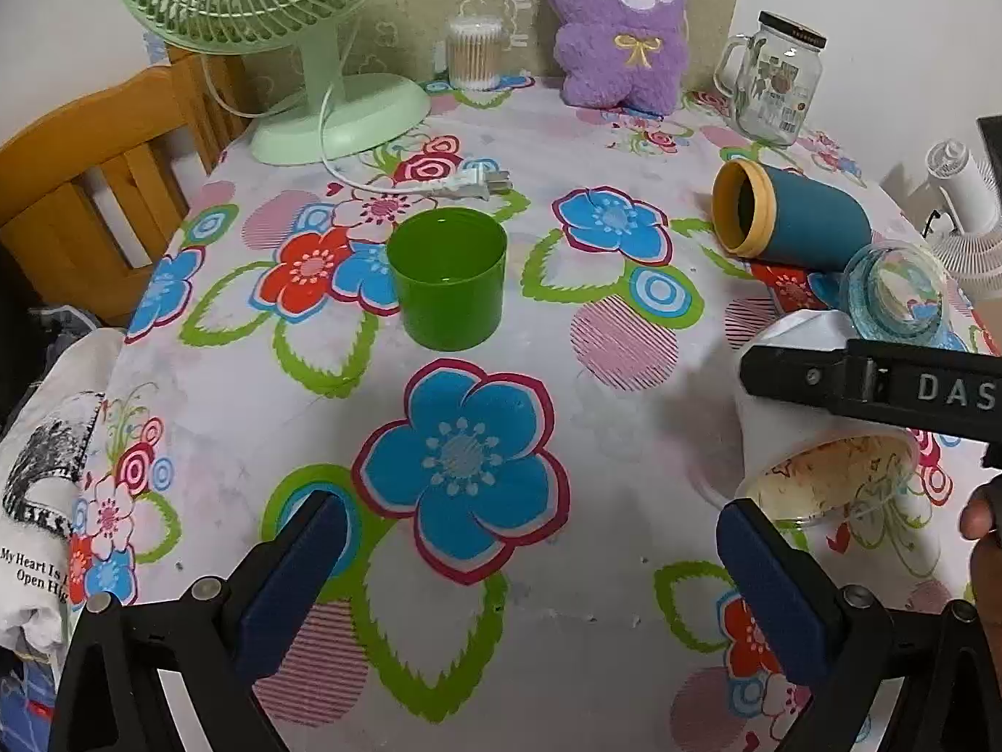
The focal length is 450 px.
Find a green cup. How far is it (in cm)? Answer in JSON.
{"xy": [445, 255], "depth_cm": 20.6}
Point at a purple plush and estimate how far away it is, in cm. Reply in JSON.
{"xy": [639, 52], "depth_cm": 32.7}
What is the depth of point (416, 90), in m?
0.355
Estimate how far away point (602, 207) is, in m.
0.277
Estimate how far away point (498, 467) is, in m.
0.176
